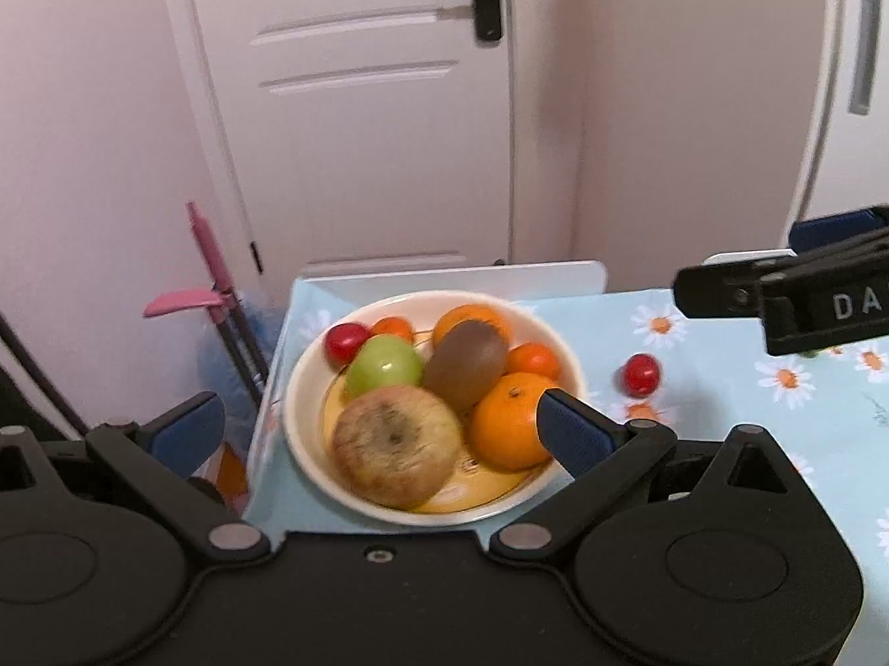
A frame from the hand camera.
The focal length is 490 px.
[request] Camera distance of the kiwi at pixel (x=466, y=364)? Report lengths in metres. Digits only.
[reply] 0.291
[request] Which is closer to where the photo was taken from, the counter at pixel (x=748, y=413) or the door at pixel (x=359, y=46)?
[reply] counter
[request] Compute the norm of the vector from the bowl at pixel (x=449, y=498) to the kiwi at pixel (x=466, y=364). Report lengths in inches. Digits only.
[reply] 3.4
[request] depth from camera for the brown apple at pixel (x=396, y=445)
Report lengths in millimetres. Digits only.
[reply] 257
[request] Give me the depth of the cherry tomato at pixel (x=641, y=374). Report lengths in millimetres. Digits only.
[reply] 322
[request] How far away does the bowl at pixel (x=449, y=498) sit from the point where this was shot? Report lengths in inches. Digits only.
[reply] 11.2
